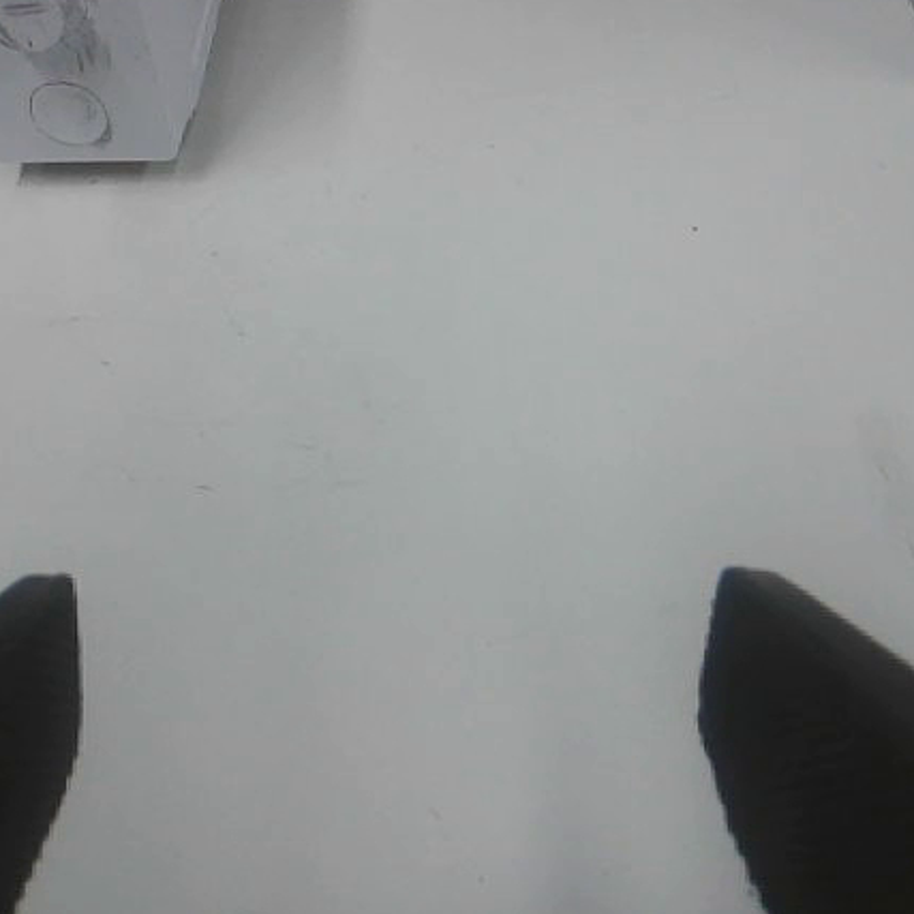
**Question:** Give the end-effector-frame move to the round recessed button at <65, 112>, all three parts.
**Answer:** Left: 14.4cm; up: 0.7cm; forward: 41.4cm

